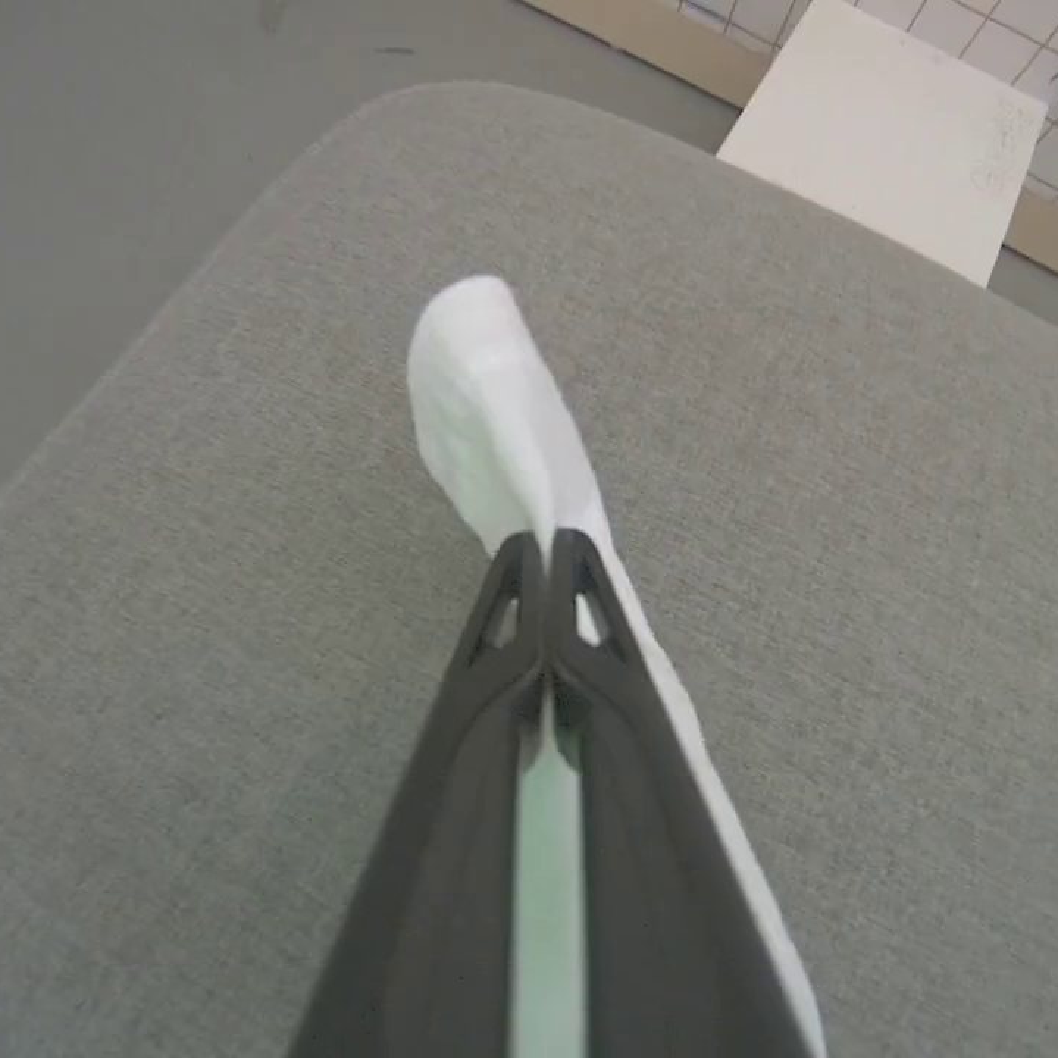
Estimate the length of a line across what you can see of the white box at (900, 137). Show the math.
Physical size ≈ 22.4 cm
Endpoints: (766, 72), (1017, 195)
Apparent size = sqrt((1017 - 766)^2 + (195 - 72)^2) = 280 px
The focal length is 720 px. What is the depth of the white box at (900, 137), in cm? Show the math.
Distance from the camera = focal length * physical size / apparent size = 720 * 22.4 / 280 = 57.6 cm
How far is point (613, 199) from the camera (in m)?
0.274
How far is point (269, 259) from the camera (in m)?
0.248
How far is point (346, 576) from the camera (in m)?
0.204
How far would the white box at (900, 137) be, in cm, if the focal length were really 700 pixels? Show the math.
Distance from the camera = focal length * physical size / apparent size = 700 * 22.4 / 280 = 56.0 cm
